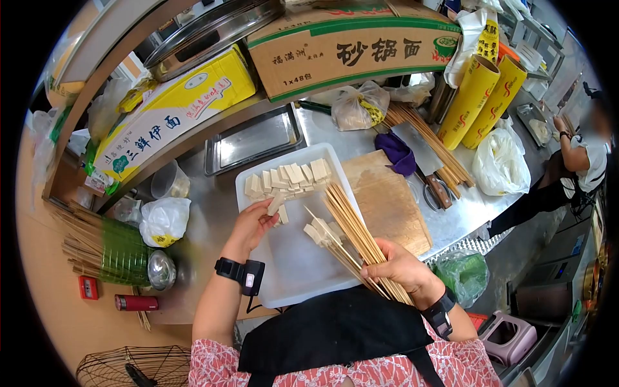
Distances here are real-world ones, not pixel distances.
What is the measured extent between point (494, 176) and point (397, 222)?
15.08 inches

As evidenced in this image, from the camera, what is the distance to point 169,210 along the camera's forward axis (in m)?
0.52

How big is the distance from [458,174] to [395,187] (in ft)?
0.82

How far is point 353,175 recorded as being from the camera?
1.879 feet

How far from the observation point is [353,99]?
63.5 cm

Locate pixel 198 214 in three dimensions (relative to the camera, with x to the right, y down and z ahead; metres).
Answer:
(-0.455, 0.063, 0.658)

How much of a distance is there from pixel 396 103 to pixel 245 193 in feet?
2.10

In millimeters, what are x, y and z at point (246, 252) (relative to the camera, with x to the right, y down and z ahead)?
(-140, 108, 365)

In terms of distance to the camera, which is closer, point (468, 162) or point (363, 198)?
point (363, 198)

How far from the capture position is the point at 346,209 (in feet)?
1.10

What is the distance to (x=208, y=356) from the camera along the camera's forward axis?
18.8 centimetres

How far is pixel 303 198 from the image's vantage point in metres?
0.55

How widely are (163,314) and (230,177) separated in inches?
25.30

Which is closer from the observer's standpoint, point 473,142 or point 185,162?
point 473,142

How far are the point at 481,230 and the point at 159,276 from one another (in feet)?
3.93

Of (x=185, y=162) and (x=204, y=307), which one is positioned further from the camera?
(x=185, y=162)

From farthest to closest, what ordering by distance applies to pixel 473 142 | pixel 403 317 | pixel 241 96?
pixel 473 142 > pixel 241 96 > pixel 403 317

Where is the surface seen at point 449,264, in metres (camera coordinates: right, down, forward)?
(0.744, 0.374, 0.900)

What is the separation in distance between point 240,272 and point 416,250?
43.3cm

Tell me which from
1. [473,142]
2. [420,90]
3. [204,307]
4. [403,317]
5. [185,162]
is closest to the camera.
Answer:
[403,317]

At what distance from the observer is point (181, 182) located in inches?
26.90

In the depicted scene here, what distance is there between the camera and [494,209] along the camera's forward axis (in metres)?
0.51

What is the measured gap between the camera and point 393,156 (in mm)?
558
